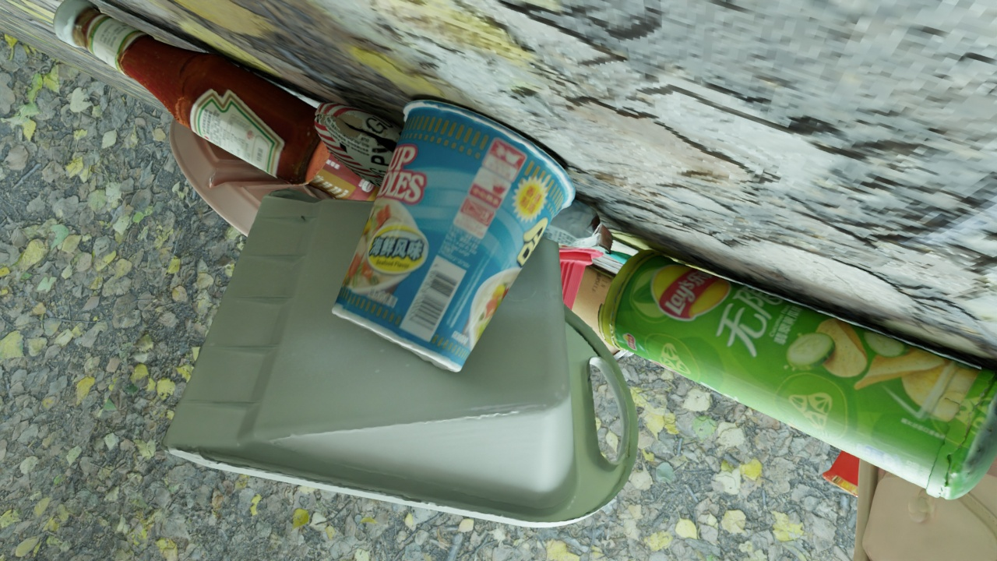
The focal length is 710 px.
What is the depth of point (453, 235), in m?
0.31
